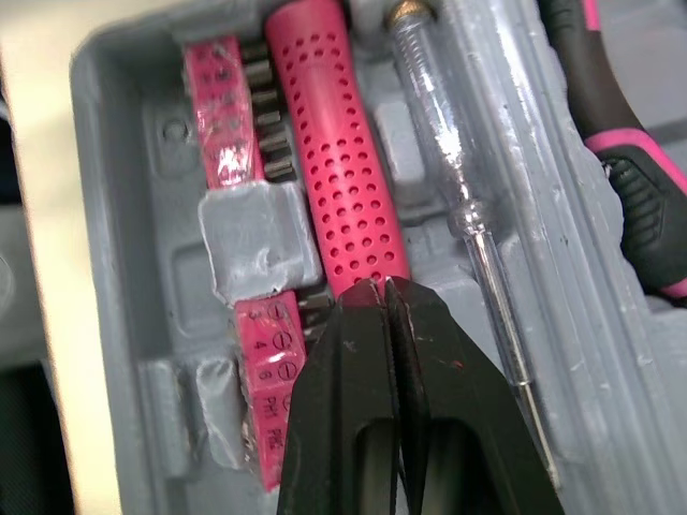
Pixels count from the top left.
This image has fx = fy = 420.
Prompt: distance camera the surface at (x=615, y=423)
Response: It's 9.7 cm away.

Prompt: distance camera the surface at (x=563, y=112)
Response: It's 10.6 cm away.

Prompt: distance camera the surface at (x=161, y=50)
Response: It's 12.6 cm away.

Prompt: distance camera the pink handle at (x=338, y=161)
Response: It's 11.0 cm away.

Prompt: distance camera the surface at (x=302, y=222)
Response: It's 11.6 cm away.

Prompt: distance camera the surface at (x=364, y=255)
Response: It's 10.7 cm away.

